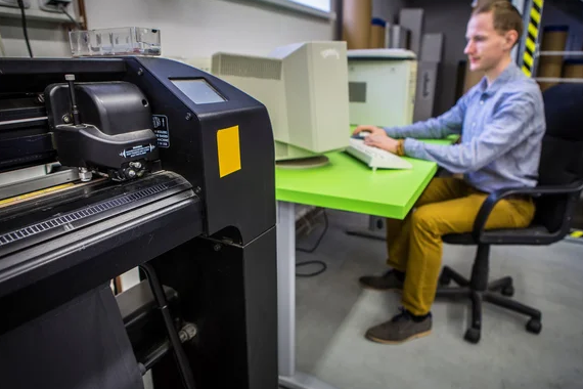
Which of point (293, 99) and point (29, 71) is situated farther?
point (293, 99)

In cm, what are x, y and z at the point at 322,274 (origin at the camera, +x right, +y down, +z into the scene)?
(18, 45, 221)

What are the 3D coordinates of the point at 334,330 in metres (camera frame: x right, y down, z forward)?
(0.19, 0.60, 1.75)

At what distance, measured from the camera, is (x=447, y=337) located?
169cm

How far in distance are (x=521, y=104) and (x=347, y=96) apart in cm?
65

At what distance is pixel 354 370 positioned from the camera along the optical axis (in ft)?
4.98

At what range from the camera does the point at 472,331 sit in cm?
166

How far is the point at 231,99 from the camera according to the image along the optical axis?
0.74 meters

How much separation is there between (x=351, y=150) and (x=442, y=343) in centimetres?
90

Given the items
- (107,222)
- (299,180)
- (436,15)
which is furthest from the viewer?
(436,15)

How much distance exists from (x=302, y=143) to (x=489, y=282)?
1.38 m

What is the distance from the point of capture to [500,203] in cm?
157

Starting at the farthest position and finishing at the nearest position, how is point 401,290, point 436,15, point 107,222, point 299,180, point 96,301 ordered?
point 436,15, point 401,290, point 299,180, point 96,301, point 107,222

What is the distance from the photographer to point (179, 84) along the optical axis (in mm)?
700

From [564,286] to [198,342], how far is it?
2003mm

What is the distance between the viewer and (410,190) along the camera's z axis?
115cm

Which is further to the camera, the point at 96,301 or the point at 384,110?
the point at 384,110

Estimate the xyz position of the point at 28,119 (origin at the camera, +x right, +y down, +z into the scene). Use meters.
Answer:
(-0.39, -0.11, 0.59)

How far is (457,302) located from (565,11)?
3.68 metres

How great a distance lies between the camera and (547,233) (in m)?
1.57

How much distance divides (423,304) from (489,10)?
1233mm

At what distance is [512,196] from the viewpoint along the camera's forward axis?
1.59m

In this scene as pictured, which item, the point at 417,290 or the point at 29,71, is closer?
the point at 29,71
